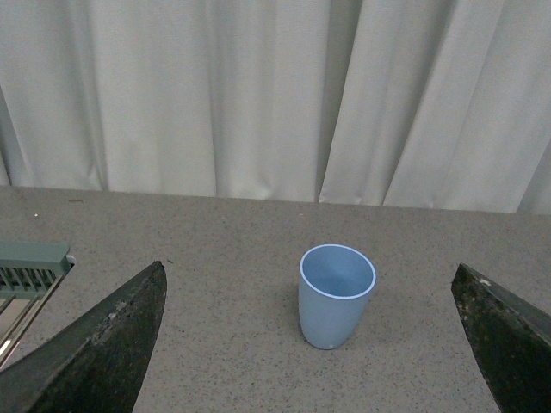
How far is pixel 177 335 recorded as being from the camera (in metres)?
0.40

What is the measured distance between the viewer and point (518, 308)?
0.253 ft

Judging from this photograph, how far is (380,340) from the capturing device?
1.345 ft

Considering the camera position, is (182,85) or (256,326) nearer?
(256,326)

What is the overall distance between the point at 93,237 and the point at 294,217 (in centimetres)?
33.0

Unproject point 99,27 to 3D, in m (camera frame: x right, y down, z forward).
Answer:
(-0.261, -0.274, 0.505)

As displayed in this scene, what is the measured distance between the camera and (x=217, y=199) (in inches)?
25.48

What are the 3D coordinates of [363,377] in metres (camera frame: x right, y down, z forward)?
(0.096, 0.179, 0.370)

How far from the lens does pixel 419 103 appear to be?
21.59 inches

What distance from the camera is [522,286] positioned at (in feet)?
1.64

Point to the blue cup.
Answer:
[336, 295]

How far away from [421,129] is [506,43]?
0.17 meters

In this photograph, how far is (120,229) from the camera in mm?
559

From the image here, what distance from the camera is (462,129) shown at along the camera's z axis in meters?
0.58

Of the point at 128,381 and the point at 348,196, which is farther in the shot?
the point at 348,196

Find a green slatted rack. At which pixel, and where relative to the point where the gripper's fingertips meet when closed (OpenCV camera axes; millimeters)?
[28, 273], offset (-348, 66, 365)

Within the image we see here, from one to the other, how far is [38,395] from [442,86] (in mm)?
599

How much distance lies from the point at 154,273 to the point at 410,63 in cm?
56.0

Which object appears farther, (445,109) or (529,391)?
(445,109)
